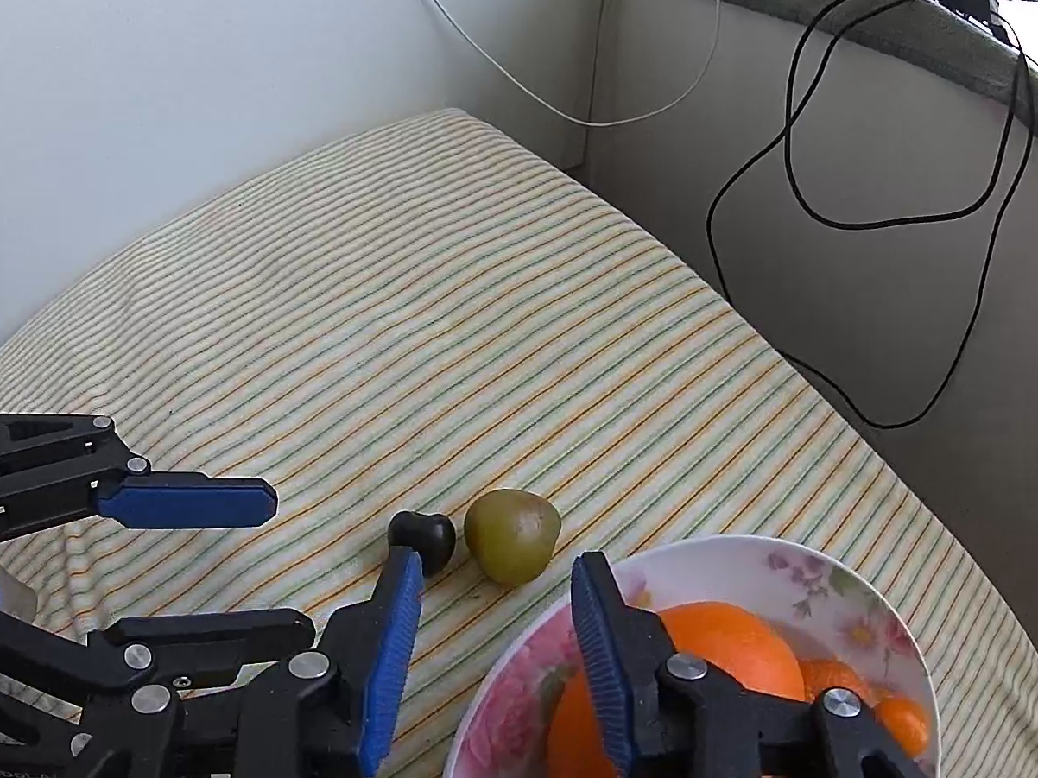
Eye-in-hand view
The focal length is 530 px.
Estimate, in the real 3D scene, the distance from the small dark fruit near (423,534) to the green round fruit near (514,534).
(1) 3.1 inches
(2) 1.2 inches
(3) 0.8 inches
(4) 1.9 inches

(2) 1.2 inches

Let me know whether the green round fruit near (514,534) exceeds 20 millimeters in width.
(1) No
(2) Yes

(2) Yes

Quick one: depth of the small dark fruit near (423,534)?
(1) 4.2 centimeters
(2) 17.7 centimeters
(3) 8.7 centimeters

(2) 17.7 centimeters

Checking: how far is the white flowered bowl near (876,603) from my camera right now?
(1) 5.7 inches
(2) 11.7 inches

(1) 5.7 inches

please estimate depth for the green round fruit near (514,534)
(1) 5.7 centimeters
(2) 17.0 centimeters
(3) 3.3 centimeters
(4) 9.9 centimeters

(2) 17.0 centimeters

